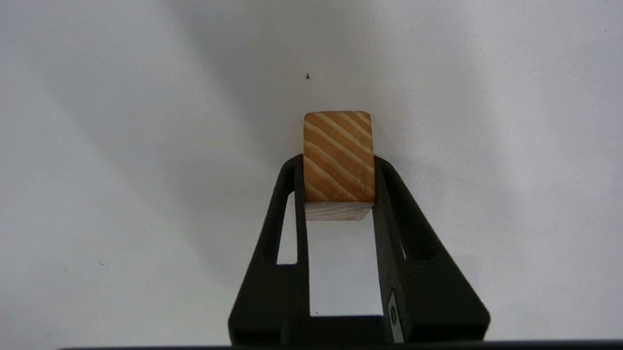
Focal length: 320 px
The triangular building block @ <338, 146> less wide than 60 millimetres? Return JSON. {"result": true}
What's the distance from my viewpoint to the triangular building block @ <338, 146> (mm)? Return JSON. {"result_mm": 105}
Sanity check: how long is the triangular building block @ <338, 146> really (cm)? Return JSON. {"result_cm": 4.1}
